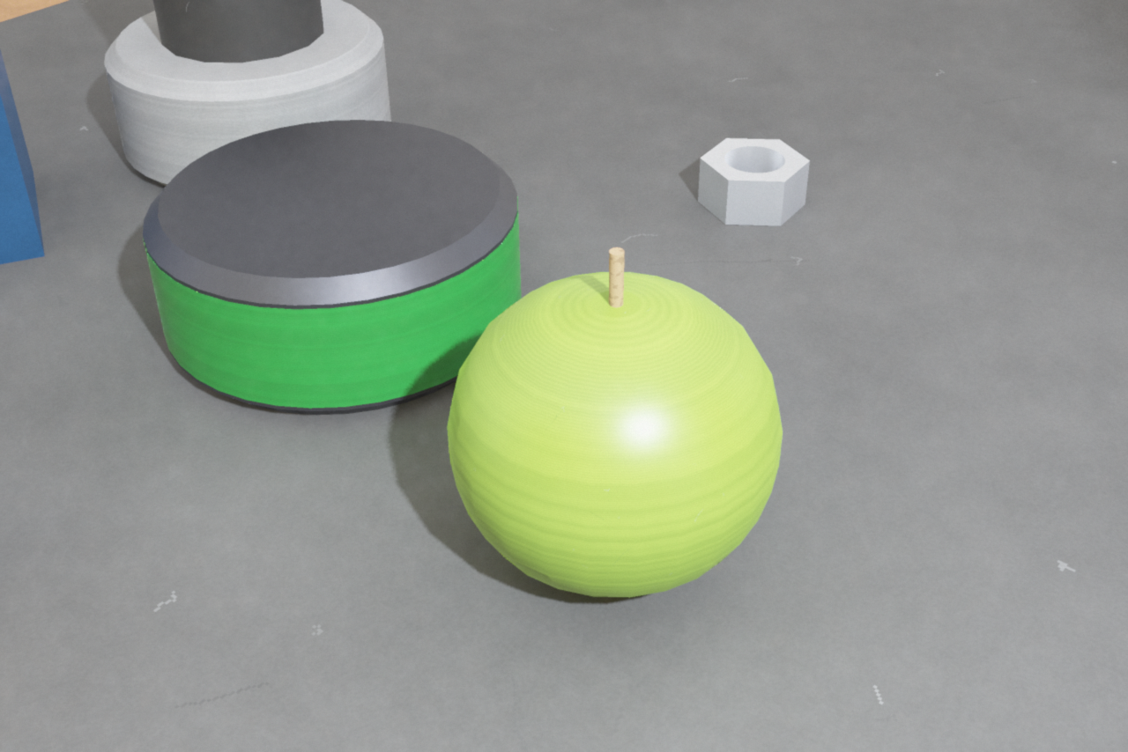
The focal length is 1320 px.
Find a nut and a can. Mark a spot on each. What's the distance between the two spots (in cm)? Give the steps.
Nut: at (753, 190), depth ≈ 35.1 cm
Can: at (333, 263), depth ≈ 27.4 cm
Difference across the image ≈ 10.1 cm
Depth difference = 35.1 − 27.4 = 7.7 cm
Straight-line distance = √(difference across the image² + depth difference²) = √(10.1² + 7.7²) = 12.7 cm
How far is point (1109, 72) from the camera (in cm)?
44.0
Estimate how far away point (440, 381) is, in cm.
29.0
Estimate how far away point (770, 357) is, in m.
0.306
